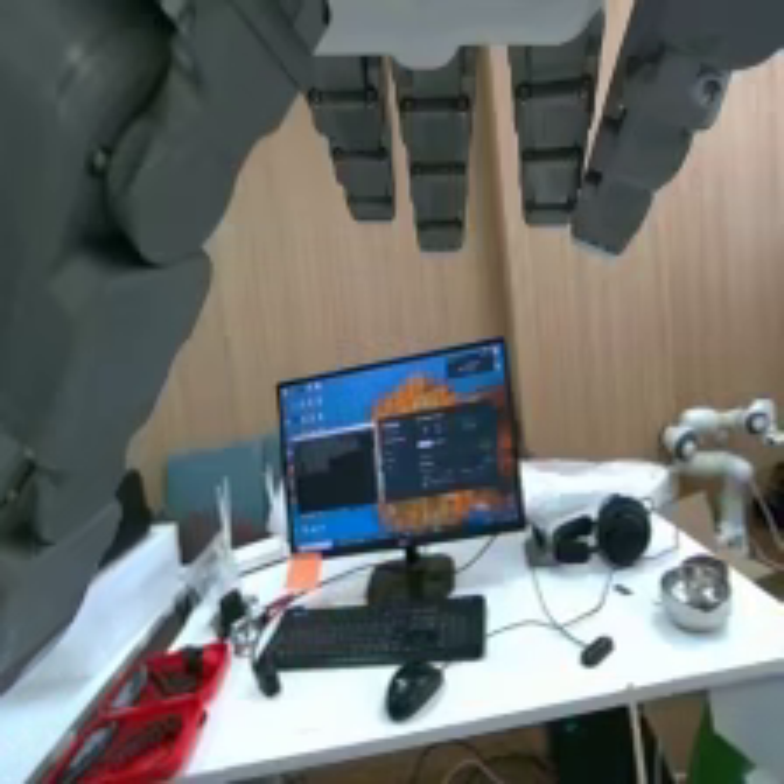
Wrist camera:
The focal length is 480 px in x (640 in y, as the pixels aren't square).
> Suppose the gripper picks items starting from the bottom of the frame and working up. Which of the monitor or the mouse does it pick second?
the monitor
> Compared with the monitor, is the shiny metal bowl at (694, 593) the object that calls for a wider grip from the robot hand?
no
> With a close-up lens at one fixed working distance, which of the shiny metal bowl at (694, 593) or the monitor would take less scanning to image completely?
the shiny metal bowl
> Which vertical line of a 3x3 composition grid lies farther from the shiny metal bowl at (694, 593): left or right?
left
> Relative to the shiny metal bowl at (694, 593), is steering to the left a move away from or toward it?
away from
